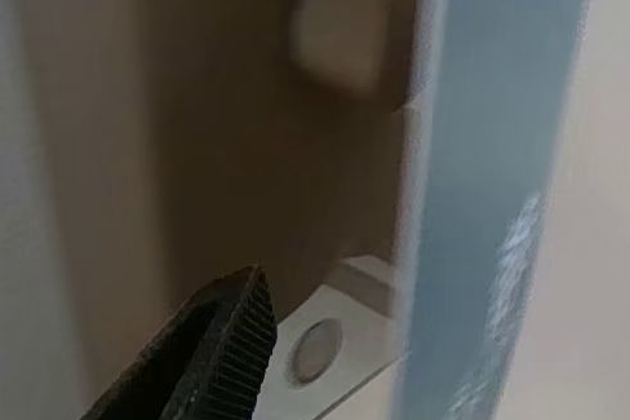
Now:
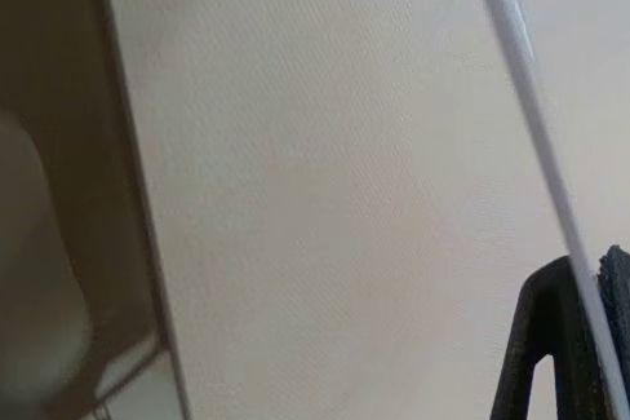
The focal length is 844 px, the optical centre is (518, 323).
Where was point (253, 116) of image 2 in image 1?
out of view
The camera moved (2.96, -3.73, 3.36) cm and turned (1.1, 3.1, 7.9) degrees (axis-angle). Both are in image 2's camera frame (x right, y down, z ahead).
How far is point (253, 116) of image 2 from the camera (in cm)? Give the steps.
Same point in image 1: out of view, so can't triangulate
Estimated depth ≈ 19.6 cm
